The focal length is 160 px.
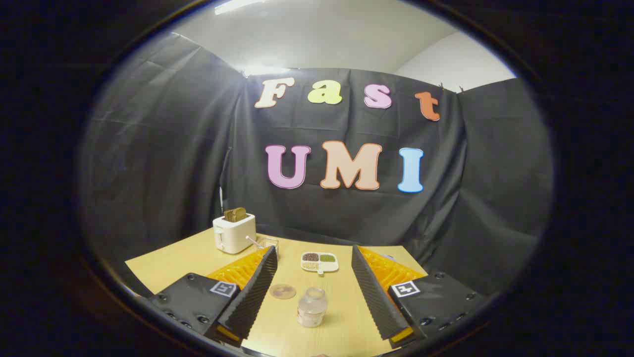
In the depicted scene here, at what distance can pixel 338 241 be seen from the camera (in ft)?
3.102

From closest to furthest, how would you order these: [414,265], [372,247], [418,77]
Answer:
[414,265]
[372,247]
[418,77]

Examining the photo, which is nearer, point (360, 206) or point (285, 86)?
point (360, 206)

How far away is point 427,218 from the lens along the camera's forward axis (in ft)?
2.564

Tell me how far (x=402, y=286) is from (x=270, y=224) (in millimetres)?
1073

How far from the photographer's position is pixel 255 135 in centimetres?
104.9

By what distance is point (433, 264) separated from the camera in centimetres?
75.1

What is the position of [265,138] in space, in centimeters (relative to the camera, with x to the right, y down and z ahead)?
(-38.7, -37.4, 104.4)

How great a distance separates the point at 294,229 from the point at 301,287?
0.579 m

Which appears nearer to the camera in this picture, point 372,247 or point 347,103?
point 372,247

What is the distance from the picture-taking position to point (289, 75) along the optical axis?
3.350 feet

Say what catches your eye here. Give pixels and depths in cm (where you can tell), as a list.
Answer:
- light wooden table (173, 260)
- small clear bottle (311, 307)
- flat round coaster (283, 291): 40.0 cm
- clear container (270, 242)
- small white divided dish (319, 262): 60.5 cm
- white toaster (234, 232): 57.1 cm

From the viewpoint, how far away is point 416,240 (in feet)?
2.602

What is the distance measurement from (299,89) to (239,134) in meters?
0.590

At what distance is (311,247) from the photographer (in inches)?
30.00

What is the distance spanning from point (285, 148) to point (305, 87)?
0.573 meters

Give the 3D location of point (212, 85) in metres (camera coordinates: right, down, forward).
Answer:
(-0.797, -0.837, 0.750)

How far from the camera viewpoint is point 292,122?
1.005 meters
